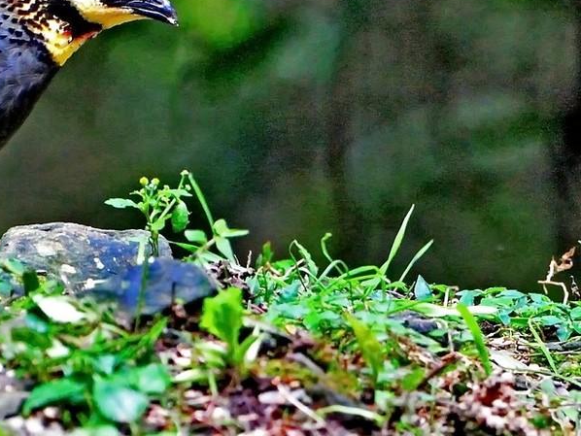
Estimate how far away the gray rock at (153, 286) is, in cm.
647.5
